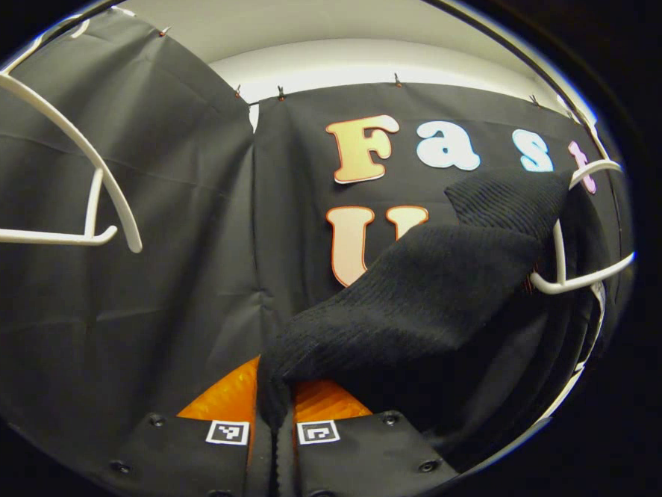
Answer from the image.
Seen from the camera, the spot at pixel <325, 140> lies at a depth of 88.1 centimeters.
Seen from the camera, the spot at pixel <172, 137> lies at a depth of 51.0 centimeters.
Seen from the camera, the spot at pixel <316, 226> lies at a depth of 85.4 centimeters.
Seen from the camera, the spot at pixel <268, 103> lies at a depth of 101.3 centimeters.
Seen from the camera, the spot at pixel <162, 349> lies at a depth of 45.1 centimeters.
